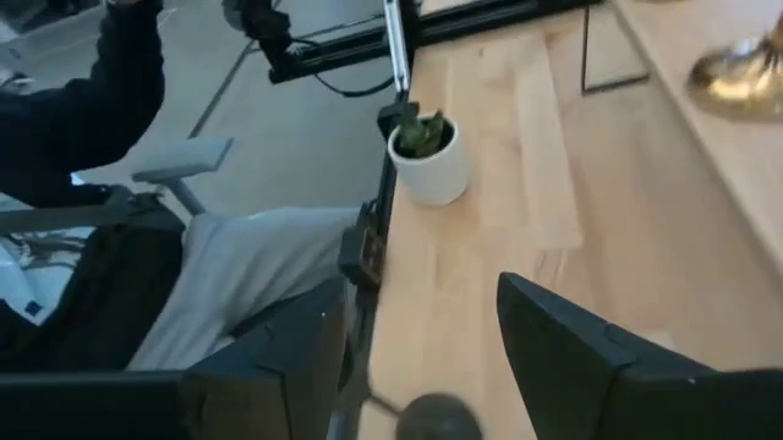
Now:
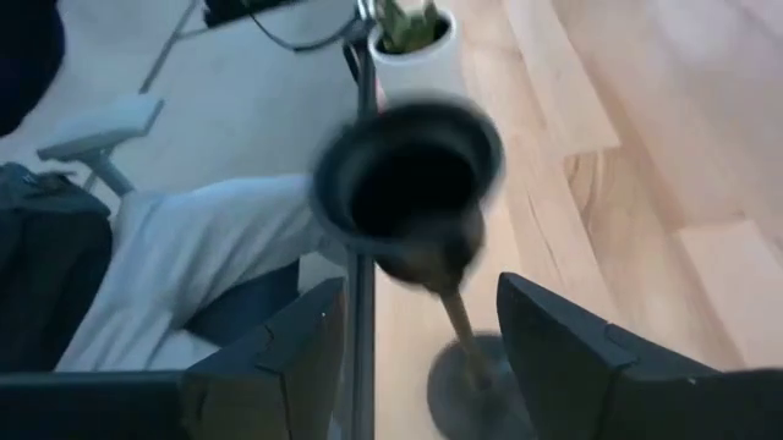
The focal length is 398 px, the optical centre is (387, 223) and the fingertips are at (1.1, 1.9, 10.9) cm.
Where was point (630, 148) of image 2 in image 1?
[589, 251]
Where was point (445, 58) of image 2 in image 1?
[449, 156]
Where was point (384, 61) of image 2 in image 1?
[398, 160]
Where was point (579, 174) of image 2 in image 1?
[544, 267]
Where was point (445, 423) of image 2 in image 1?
out of view
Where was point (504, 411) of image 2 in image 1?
out of view
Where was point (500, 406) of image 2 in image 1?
out of view
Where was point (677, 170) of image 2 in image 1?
[621, 276]
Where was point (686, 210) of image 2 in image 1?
[619, 312]
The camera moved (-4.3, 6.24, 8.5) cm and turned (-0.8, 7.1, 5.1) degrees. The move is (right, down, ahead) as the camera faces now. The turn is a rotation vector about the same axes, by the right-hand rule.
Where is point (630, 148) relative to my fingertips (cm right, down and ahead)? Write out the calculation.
In image 1: (589, 251)
Lens distortion: small
With the camera's turn undone = (589, 251) rotated by (0.8, -7.1, -5.1) degrees = (532, 229)
Disparity in x = 532 - 630 = -98 px
Pixels from centre = 532 - 387 = 145 px
Depth = (focal length * move right - pixels from centre * move ahead) / disparity = (398 * (-4.3) - 145 * 8.5) / (-98) = (-1711.4 - 1232.5) / (-98) = -2943.9 / (-98) = 30.0 cm
Right of the camera ≈ 18.5 cm
Down from the camera ≈ -5.7 cm
From the fingertips = (right, down, depth) - fingertips = (18.5, -5.7, 30.0) - (1.1, 1.9, 10.9) = (17.4, -7.6, 19.1) cm
Between the fingers? no
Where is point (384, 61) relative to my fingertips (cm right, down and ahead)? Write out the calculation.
In image 1: (398, 160)
Lens distortion: small
With the camera's turn undone = (398, 160) rotated by (0.8, -7.1, -5.1) degrees = (343, 155)
Disparity in y = 155 - 61 = 94 px
Pixels from centre = 155 - 223 = -68 px
Depth = (focal length * move down - pixels from centre * move ahead) / disparity = (398 * 6.24 - (-68) * 8.5) / 94 = (2483.52 - (-578)) / 94 = 3061.52 / 94 = 32.6 cm
Right of the camera = (x - centre x) * depth / focal length = (384 - 387) * 32.6 / 398 = -0.2 cm
Down from the camera = (y - centre y) * depth / focal length = (61 - 223) * 32.6 / 398 = -13.3 cm
From the fingertips = (right, down, depth) - fingertips = (-0.2, -13.3, 32.6) - (1.1, 1.9, 10.9) = (-1.3, -15.2, 21.7) cm
Between the fingers? no
